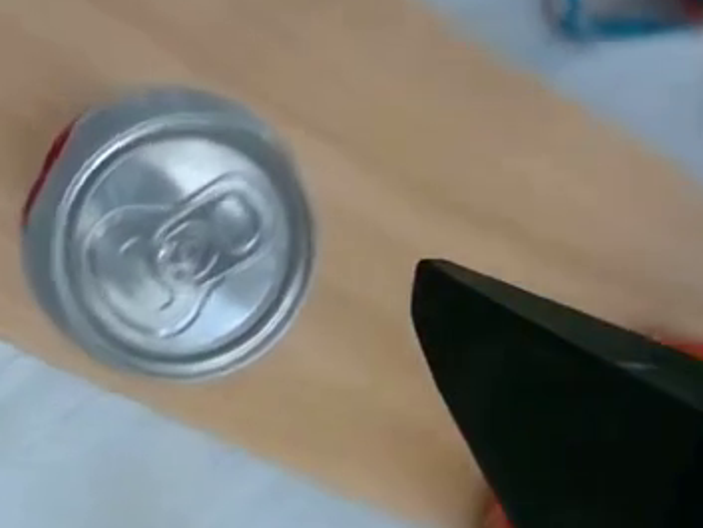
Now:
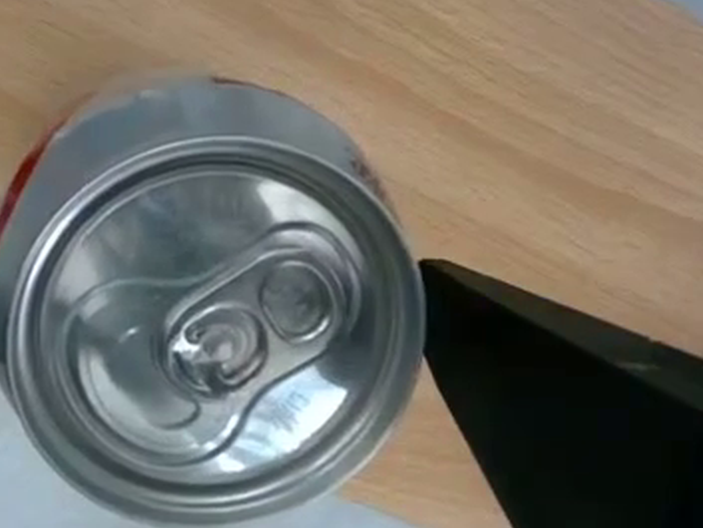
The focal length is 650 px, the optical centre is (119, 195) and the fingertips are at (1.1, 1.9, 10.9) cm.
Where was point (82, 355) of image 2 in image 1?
[99, 259]
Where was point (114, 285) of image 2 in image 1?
[121, 210]
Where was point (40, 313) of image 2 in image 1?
[73, 228]
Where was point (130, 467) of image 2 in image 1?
[129, 343]
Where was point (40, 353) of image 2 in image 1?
[72, 257]
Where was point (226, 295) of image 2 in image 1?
[191, 218]
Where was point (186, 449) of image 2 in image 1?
[166, 326]
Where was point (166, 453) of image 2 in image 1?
[153, 330]
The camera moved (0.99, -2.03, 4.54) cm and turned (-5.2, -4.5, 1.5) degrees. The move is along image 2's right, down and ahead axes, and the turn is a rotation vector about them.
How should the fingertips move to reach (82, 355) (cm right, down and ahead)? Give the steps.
Same point in image 1: (99, 259)
Lens distortion: small
Without the rotation = (99, 259) rotated by (5.2, 4.5, -1.5) degrees = (151, 200)
Shift in y = 200 - 355 = -155 px
Pixels from centre = 200 - 195 = 5 px
Depth = (focal length × move down - pixels from centre × move ahead) / shift = (650 × (-2.03) - 5 × 4.54) / (-155) = (-1319.5 - 22.7) / (-155) = -1342.2 / (-155) = 8.7 cm
Right of the camera = (x - centre x) × depth / focal length = (82 - 119) × 8.7 / 650 = -0.5 cm
Down from the camera = (y - centre y) × depth / focal length = (355 - 195) × 8.7 / 650 = 2.1 cm
Offset = (right, down, depth) - fingertips = (-0.5, 2.1, 8.7) - (1.1, 1.9, 10.9) = (-1.6, 0.2, -2.2) cm
Between the fingers? yes
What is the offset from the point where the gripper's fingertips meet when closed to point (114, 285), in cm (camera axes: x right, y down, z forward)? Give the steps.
Same point in image 1: (121, 210)
Lens distortion: small
Without the rotation = (121, 210) rotated by (5.2, 4.5, -1.5) degrees = (172, 150)
Shift in y = 150 - 285 = -135 px
Pixels from centre = 150 - 195 = -45 px
Depth = (focal length × move down - pixels from centre × move ahead) / shift = (650 × (-2.03) - (-45) × 4.54) / (-135) = (-1319.5 - (-204.3)) / (-135) = -1115.2 / (-135) = 8.3 cm
Right of the camera = (x - centre x) × depth / focal length = (114 - 119) × 8.3 / 650 = -0.1 cm
Down from the camera = (y - centre y) × depth / focal length = (285 - 195) × 8.3 / 650 = 1.1 cm
Offset = (right, down, depth) - fingertips = (-0.1, 1.1, 8.3) - (1.1, 1.9, 10.9) = (-1.2, -0.8, -2.6) cm
Between the fingers? maybe
